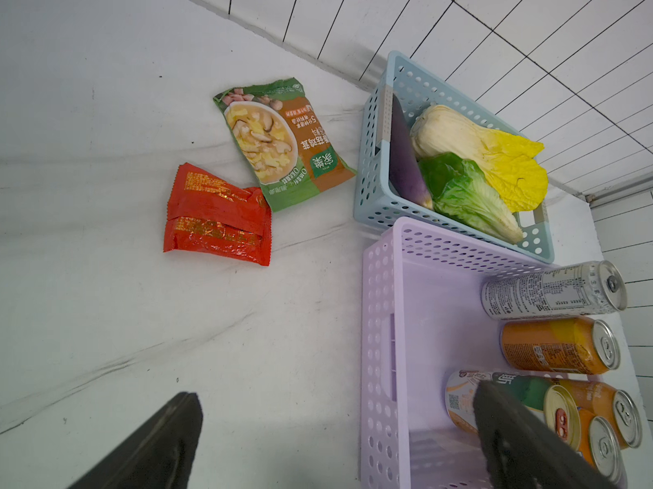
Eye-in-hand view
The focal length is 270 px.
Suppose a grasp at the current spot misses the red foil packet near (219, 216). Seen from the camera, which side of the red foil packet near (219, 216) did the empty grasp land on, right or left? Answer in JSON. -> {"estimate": "right"}
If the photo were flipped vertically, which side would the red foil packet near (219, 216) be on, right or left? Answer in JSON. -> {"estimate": "left"}
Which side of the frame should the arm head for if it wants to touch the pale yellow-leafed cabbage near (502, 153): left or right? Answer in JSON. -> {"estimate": "right"}
